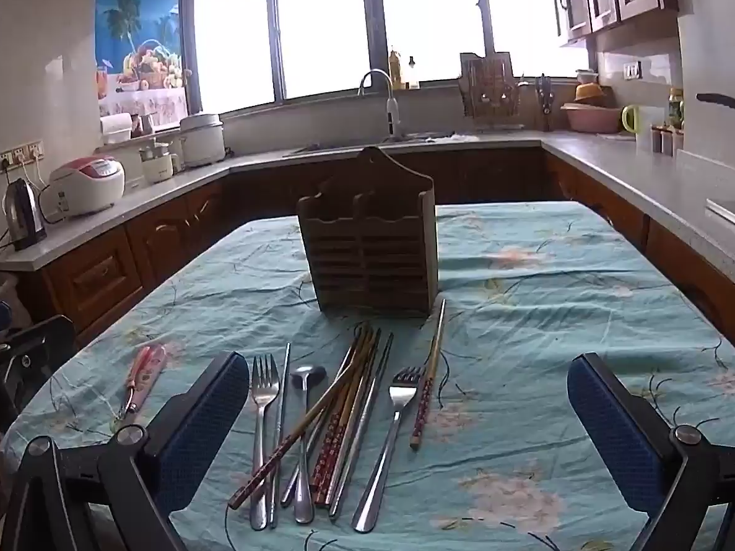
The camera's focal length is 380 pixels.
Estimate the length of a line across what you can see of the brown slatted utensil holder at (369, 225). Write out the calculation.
Actual span ≈ 17.8 cm
Edges: (364, 149), (370, 308)
Span in the image = sqrt((370 - 364)^2 + (308 - 149)^2) = 159 px
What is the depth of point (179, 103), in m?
1.930
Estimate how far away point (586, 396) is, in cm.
9.2
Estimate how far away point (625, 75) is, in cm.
147.6
